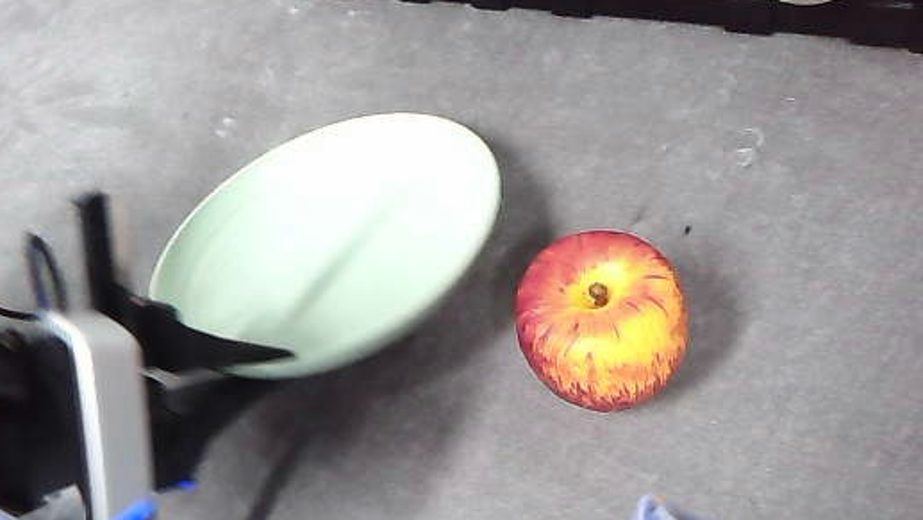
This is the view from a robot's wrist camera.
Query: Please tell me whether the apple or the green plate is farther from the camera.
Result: the green plate
